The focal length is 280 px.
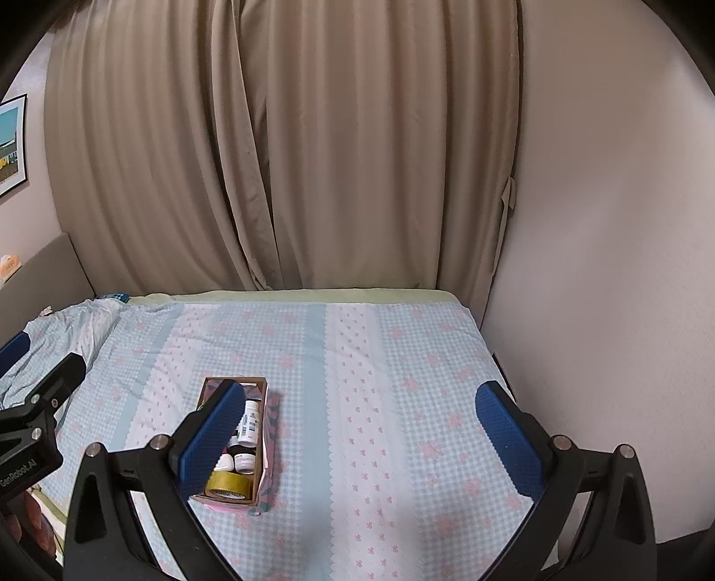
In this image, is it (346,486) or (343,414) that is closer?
(346,486)

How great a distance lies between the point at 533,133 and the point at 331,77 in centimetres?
67.5

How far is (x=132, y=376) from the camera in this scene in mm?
658

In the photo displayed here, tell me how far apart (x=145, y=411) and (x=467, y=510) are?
0.872m

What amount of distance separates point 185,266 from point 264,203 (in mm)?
432

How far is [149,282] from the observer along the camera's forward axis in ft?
3.342

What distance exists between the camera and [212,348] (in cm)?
79.0

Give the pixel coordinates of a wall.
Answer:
[603,267]

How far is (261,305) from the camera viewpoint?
3.153ft

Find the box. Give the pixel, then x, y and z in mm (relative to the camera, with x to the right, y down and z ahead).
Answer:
[264,389], at (-216, 199, 589)

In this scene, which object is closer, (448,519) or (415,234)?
(448,519)

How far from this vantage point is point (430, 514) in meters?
0.425

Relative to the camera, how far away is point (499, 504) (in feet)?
1.355

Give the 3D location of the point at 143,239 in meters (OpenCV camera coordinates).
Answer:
(-0.911, -0.271, 0.883)

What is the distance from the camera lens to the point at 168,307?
3.081 ft

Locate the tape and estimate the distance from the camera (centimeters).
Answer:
[229,484], 39.3 centimeters

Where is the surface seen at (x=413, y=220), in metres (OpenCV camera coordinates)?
(0.202, -0.298, 0.948)

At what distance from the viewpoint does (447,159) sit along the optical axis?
0.829 meters

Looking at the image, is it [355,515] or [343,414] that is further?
[343,414]

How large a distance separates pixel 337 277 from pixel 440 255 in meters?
0.414
